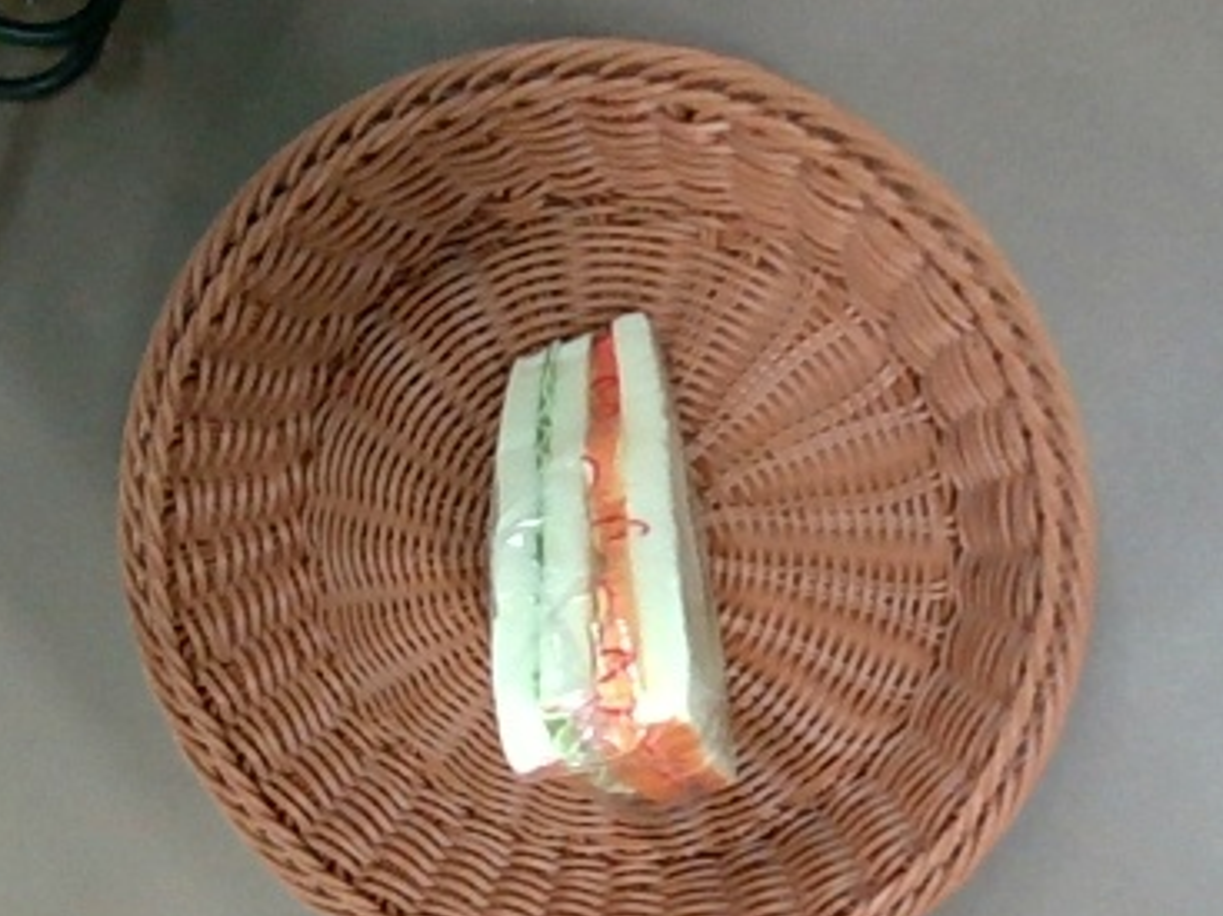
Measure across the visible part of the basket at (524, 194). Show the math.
Real span ≈ 29.0 cm
Opposite edges: (121, 527), (1091, 527)
Apparent span = 1091 - 121 = 970 px
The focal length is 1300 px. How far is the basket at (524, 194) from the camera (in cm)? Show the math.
Depth = focal length * real span / apparent span = 1300 * 29.0 / 970 = 38.9 cm
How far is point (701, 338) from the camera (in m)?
0.405
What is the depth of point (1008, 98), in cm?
39.4
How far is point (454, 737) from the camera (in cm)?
43.9
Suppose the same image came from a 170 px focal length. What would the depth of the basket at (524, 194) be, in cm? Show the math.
Depth = focal length * real span / apparent span = 170 * 29.0 / 970 = 5.1 cm
